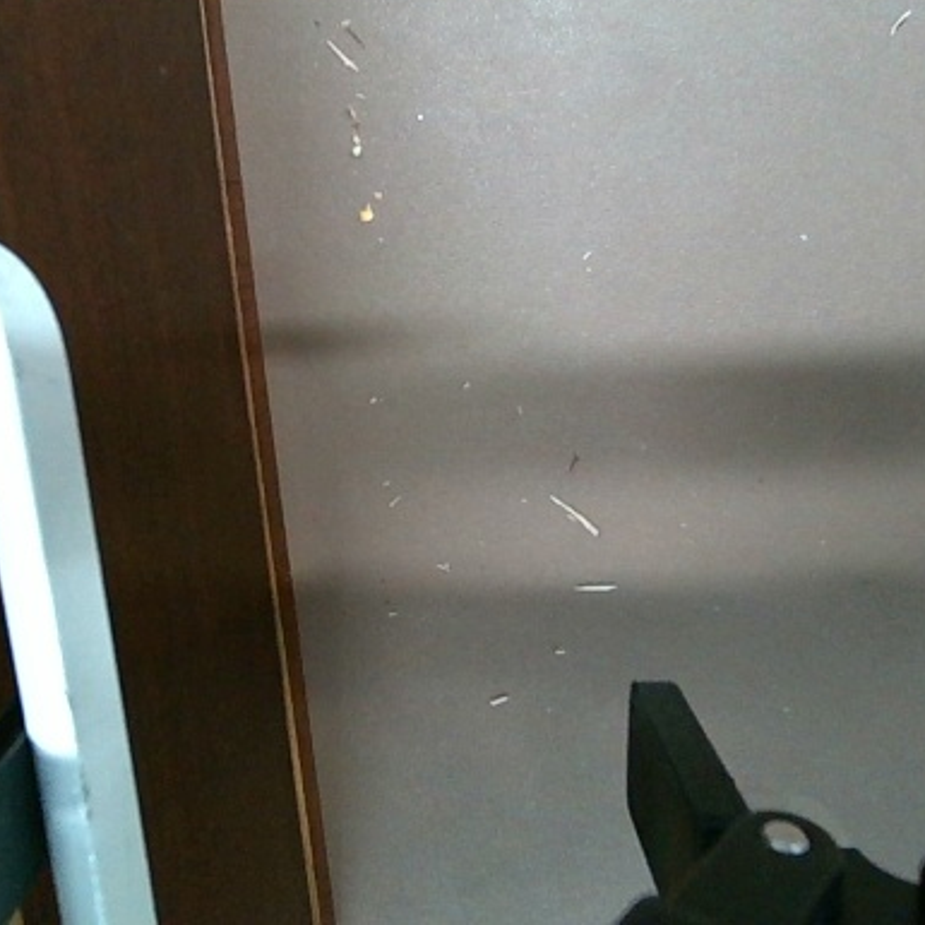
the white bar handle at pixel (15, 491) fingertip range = 7.5 cm
